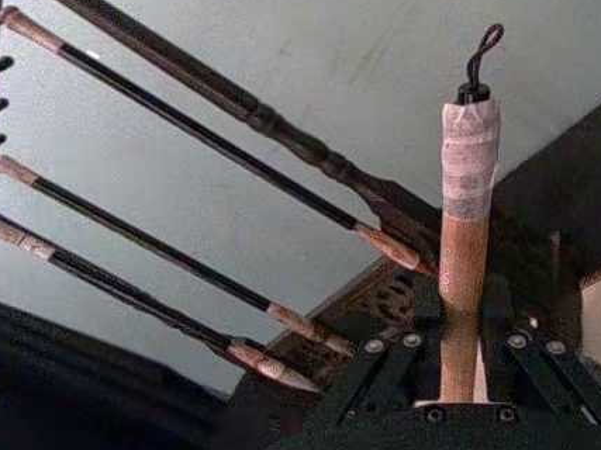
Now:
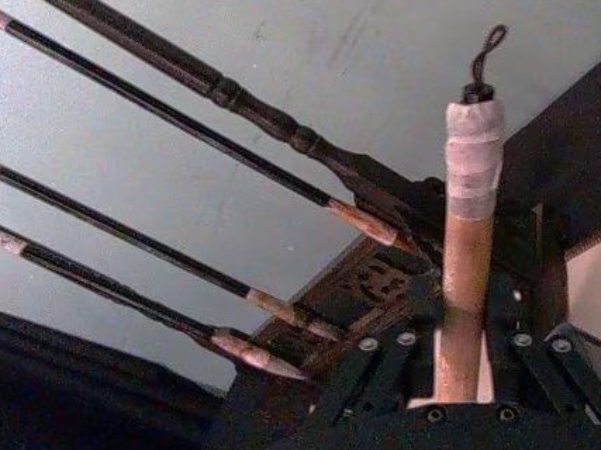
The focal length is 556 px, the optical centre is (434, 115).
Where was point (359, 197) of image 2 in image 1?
[385, 222]
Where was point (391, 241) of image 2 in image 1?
[414, 265]
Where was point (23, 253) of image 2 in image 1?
[51, 259]
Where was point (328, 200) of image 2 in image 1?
[355, 223]
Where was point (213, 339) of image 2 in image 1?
[229, 349]
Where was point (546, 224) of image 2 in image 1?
[562, 252]
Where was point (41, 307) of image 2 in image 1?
[53, 305]
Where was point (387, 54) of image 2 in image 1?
[409, 75]
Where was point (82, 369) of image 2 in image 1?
[90, 368]
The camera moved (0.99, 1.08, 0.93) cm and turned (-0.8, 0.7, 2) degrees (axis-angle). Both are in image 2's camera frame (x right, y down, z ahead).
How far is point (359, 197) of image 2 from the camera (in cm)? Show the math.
In image 1: (385, 222)
Lens distortion: small
Corrected for the turn = (385, 222) rotated by (0.8, -0.7, -2) degrees = (382, 216)
Shift in x = 382 - 359 = 23 px
Pixels from centre = 382 - 434 = -52 px
Depth = (focal length × move right - pixels from centre × move ahead) / shift = (556 × 0.99 - (-52) × 0.93) / 23 = (550.44 - (-48.36)) / 23 = 598.8 / 23 = 26.0 cm
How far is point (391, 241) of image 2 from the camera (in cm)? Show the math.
In image 1: (414, 265)
Lens distortion: small
Corrected for the turn = (414, 265) rotated by (0.8, -0.7, -2) degrees = (412, 257)
Shift in x = 412 - 391 = 21 px
Pixels from centre = 412 - 434 = -22 px
Depth = (focal length × move right - pixels from centre × move ahead) / shift = (556 × 0.99 - (-22) × 0.93) / 21 = (550.44 - (-20.46)) / 21 = 570.9 / 21 = 27.2 cm
